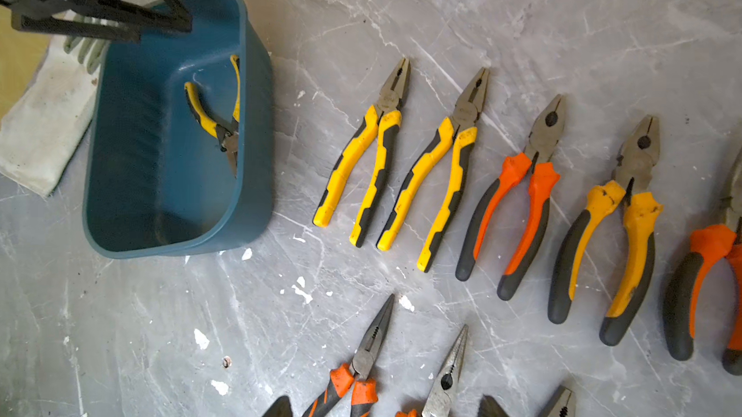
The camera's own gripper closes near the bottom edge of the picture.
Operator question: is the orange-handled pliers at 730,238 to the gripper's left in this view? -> Nope
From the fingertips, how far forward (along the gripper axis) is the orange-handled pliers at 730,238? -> 12.2 cm
